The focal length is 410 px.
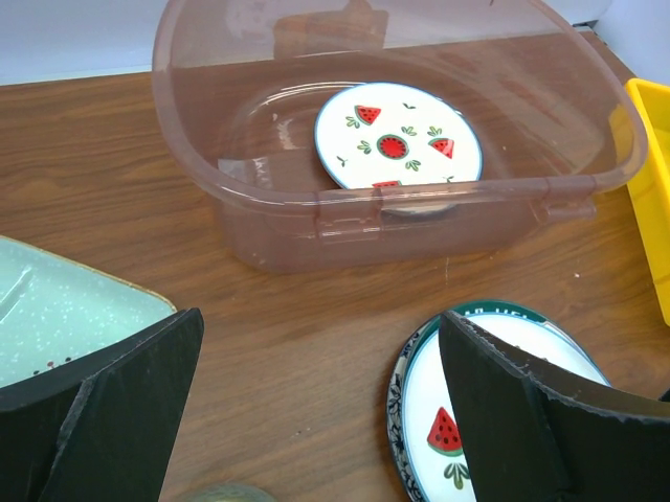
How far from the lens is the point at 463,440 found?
0.396 feet

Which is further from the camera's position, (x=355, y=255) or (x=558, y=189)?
(x=355, y=255)

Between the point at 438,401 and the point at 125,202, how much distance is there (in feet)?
1.17

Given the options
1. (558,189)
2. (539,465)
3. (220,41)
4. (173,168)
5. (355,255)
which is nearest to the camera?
(539,465)

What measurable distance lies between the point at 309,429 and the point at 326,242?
6.70 inches

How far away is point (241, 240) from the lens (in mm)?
351

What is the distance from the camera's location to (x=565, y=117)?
43.7 centimetres

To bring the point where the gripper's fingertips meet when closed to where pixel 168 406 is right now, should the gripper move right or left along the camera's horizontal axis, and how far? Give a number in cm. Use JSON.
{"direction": "left", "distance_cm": 4.3}

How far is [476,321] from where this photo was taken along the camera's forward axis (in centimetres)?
37.8

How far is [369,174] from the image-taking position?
0.47m

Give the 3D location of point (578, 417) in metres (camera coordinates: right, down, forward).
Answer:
(0.037, 0.026, 0.063)

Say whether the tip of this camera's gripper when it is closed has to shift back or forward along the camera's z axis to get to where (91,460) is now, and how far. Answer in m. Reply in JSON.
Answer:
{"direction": "back", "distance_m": 0.066}

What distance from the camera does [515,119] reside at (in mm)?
517

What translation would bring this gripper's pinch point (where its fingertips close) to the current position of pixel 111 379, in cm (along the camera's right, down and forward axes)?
(-4.3, 0.3, -5.9)

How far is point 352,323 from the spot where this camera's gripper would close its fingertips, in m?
0.25

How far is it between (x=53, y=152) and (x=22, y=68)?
0.14 m

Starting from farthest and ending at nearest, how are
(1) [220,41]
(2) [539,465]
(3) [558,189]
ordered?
(1) [220,41] → (3) [558,189] → (2) [539,465]

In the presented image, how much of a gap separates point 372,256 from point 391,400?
0.13m

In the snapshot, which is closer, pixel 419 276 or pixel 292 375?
pixel 292 375

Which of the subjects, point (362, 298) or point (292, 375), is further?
point (362, 298)

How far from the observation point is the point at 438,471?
0.30 metres

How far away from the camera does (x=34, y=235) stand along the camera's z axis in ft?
1.25

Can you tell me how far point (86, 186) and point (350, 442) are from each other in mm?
360

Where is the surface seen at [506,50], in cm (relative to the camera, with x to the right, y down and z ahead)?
(19.6, -24.3, 48.2)

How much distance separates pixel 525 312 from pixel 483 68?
12.54 inches

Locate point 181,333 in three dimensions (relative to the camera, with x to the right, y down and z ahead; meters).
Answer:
(-0.051, 0.025, 0.128)

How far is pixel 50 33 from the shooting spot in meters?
0.47
